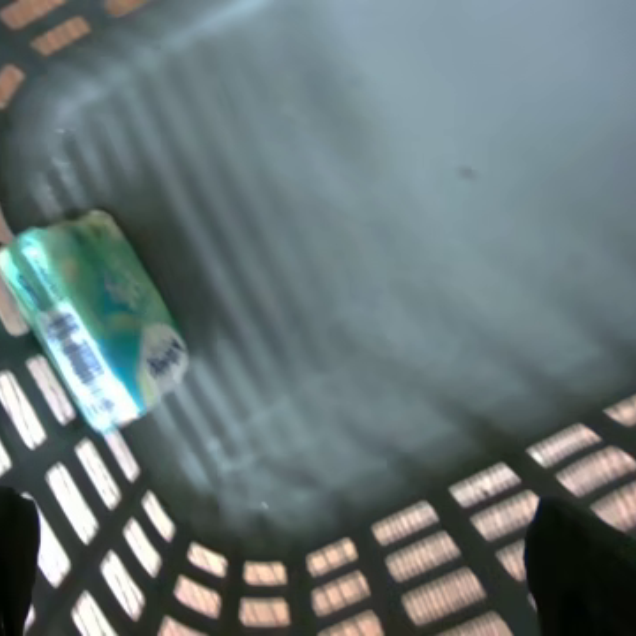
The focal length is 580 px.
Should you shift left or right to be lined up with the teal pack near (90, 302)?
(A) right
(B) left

(B)

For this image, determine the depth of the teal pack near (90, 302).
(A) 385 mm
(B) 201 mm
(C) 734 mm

(B)

